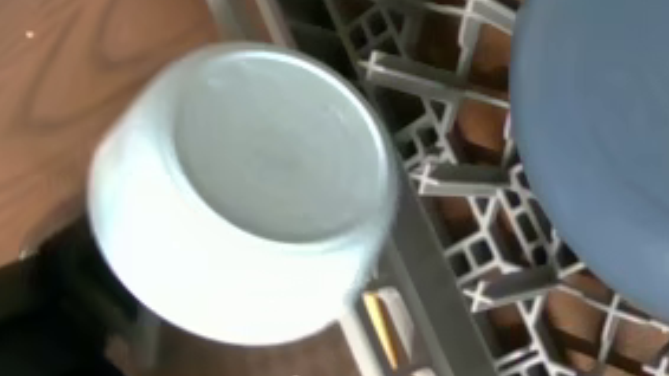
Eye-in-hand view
Q1. Figure out whether pixel <72, 154> or pixel <599, 320> is nearer the camera.
A1. Pixel <599, 320>

Q2. Need to know the nearer one: pixel <384, 43> or pixel <327, 216>.
A2. Pixel <327, 216>

Q3. Taking depth into account, what's the distance between pixel <488, 13> and pixel <599, 320>?
A3. Approximately 15.8 centimetres

